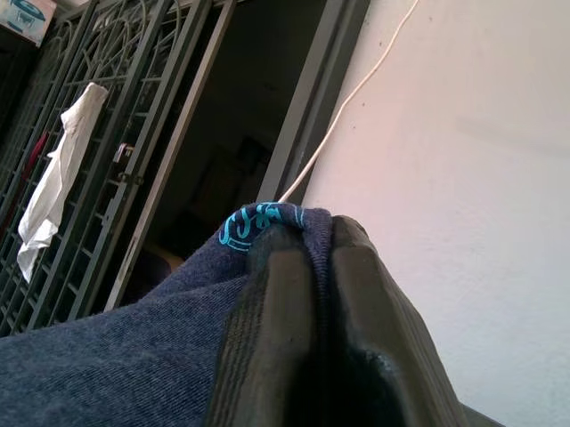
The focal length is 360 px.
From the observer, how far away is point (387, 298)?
0.06 m

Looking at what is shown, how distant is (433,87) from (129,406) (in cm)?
67.9

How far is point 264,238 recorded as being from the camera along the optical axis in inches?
3.64

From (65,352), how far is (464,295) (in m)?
0.54

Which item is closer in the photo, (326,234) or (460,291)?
(326,234)

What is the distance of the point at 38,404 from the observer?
0.223 ft

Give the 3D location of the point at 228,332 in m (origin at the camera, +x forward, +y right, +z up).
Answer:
(0.060, -0.009, -0.021)

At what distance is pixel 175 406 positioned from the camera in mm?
69

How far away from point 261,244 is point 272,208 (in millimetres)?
10

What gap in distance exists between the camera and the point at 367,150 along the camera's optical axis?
0.68 meters

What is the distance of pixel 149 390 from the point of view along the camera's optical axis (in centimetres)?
7.1

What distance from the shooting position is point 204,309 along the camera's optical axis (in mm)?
85

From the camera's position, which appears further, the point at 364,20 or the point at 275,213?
the point at 364,20

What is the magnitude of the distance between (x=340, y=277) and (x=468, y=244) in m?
0.54

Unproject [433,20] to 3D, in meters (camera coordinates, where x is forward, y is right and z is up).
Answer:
(0.667, 0.276, 0.350)

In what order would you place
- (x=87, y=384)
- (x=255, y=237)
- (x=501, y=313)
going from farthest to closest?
(x=501, y=313) → (x=255, y=237) → (x=87, y=384)

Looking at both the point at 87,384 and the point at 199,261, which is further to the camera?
the point at 199,261

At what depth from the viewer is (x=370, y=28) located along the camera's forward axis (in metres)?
0.76

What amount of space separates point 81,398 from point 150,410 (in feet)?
0.04

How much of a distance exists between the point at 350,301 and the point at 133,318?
55mm

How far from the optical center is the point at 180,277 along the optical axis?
10.3cm

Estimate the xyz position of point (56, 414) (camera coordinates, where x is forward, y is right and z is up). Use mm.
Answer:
(67, -42, -38)

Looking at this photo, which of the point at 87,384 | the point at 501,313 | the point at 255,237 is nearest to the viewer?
the point at 87,384
